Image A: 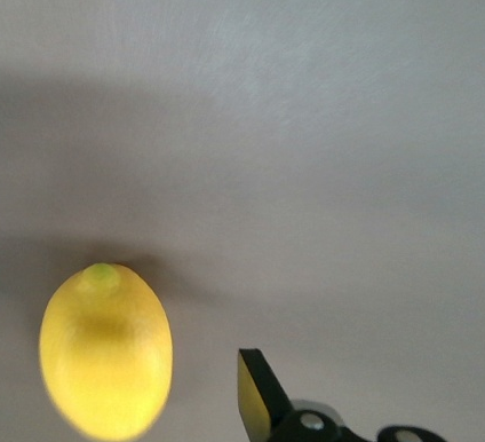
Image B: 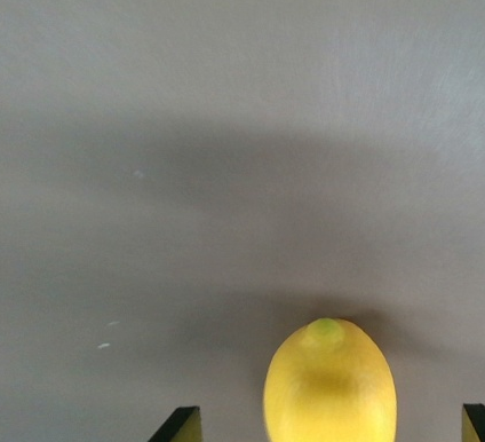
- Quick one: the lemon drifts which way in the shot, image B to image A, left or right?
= left
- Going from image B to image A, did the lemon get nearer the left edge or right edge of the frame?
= left edge
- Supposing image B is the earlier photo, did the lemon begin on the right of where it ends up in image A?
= yes
